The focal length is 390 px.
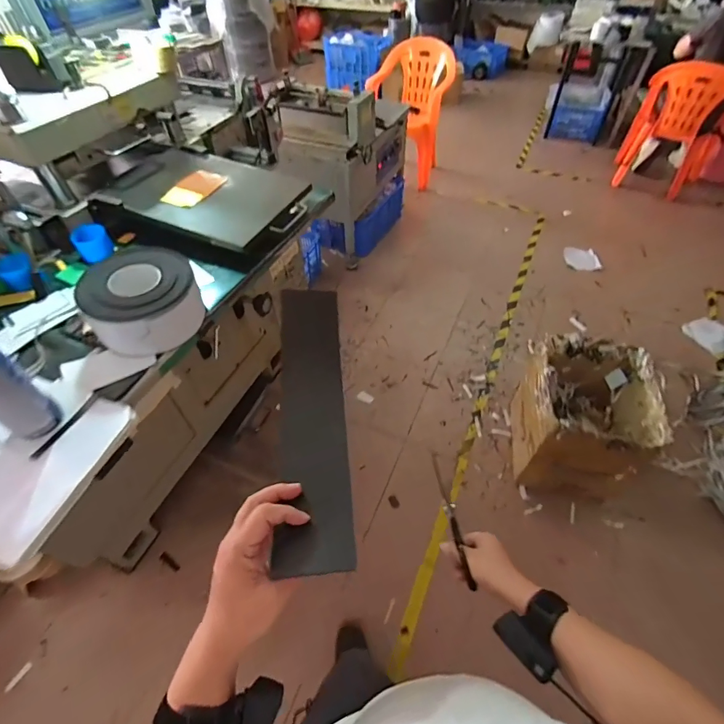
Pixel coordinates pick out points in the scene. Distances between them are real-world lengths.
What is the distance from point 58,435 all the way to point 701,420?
2.104 m

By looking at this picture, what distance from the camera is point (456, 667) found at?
3.773 ft

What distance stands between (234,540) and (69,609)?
1291 millimetres

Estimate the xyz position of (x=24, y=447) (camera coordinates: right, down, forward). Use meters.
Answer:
(-0.472, 0.119, 0.551)

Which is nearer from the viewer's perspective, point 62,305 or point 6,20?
point 62,305

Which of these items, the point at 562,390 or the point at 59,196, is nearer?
the point at 59,196

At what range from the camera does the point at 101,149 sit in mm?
873

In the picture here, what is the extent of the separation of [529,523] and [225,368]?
1.207 m

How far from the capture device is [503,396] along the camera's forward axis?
1.705 meters

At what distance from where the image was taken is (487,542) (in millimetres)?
582

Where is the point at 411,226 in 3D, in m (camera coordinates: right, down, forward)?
(0.315, -0.859, 2.505)

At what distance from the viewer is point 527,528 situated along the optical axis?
4.518 feet

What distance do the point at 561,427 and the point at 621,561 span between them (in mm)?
536

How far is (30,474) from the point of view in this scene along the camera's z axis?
1.762ft

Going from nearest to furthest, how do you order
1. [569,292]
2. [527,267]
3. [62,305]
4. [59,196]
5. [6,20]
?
[62,305]
[59,196]
[6,20]
[569,292]
[527,267]

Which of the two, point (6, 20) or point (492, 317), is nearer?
point (6, 20)

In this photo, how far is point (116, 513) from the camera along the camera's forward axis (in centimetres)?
123.3

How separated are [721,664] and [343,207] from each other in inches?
85.66

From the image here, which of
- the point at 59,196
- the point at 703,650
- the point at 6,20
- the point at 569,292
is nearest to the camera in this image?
the point at 59,196

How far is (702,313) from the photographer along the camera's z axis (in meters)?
2.011

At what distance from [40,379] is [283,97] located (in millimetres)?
1891

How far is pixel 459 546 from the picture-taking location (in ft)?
1.933

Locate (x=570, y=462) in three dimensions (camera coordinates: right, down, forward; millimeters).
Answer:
(668, 323, 1263)
